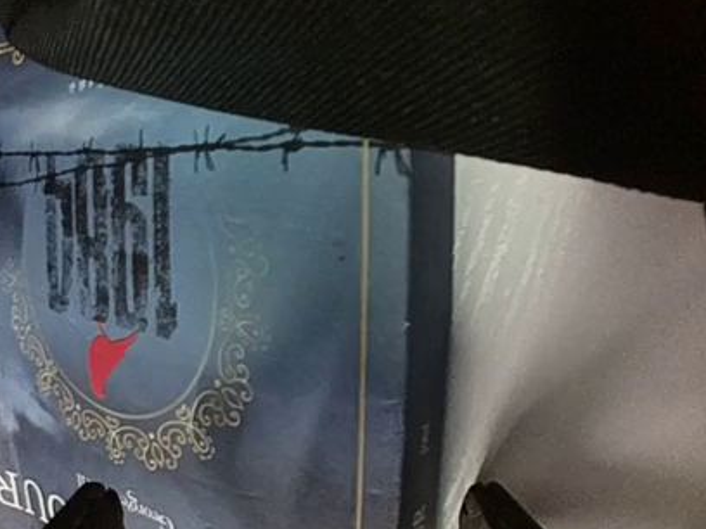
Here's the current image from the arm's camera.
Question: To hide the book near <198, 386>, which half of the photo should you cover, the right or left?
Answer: left

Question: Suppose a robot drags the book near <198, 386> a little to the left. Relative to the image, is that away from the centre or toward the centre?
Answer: away from the centre

